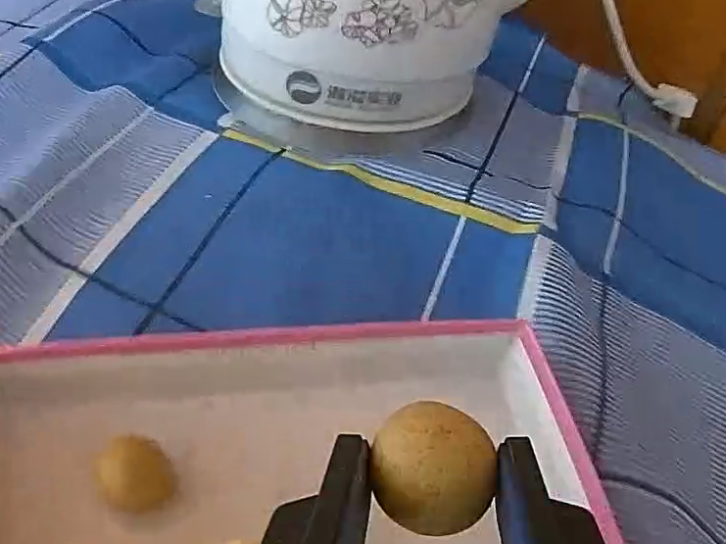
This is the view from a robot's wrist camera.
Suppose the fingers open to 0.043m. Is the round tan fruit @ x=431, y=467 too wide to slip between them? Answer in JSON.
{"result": false}

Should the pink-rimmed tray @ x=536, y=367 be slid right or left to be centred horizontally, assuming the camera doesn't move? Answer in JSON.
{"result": "left"}

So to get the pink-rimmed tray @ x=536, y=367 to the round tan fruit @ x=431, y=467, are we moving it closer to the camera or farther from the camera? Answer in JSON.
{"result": "closer"}

